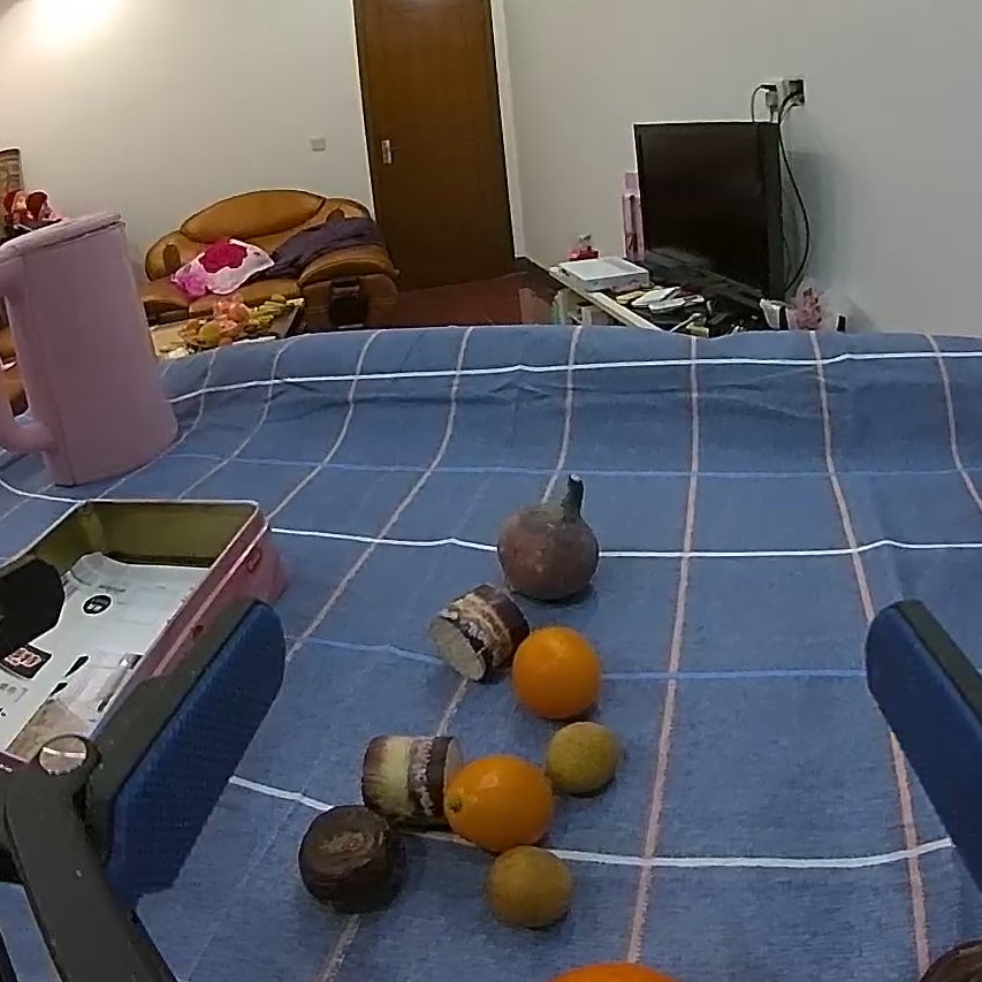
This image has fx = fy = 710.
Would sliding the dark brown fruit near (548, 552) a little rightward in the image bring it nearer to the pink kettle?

no

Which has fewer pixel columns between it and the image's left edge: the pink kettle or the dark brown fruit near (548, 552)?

the pink kettle

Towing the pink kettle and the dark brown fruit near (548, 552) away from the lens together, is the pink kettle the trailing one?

no

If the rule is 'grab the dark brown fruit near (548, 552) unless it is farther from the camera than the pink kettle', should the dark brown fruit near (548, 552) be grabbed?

yes

